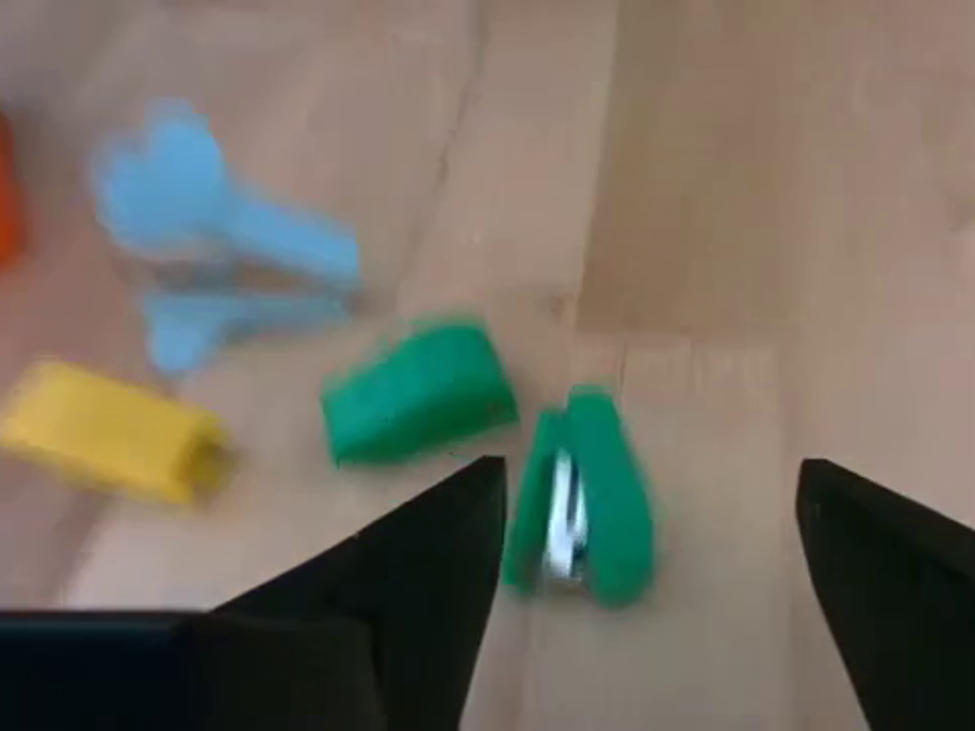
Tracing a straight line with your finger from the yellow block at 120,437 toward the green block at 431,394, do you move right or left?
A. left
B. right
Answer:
B. right
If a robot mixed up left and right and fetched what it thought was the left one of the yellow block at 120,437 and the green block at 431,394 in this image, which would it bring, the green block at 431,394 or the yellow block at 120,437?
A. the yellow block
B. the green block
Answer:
B. the green block
